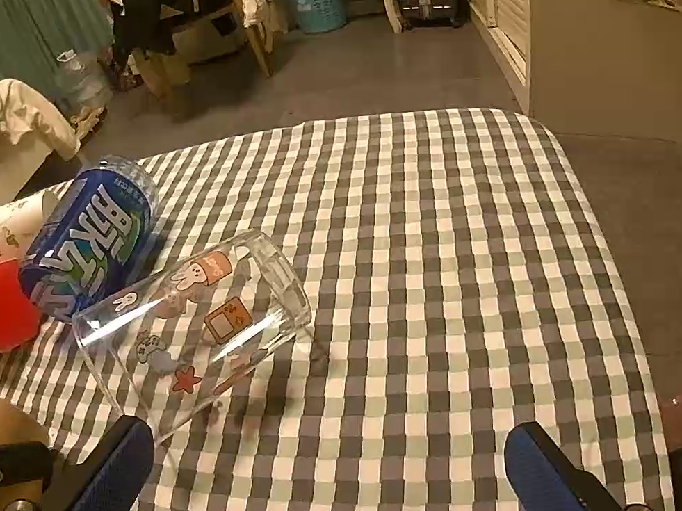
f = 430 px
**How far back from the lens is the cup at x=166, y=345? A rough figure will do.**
About 16 cm.

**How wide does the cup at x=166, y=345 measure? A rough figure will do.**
About 6 cm.

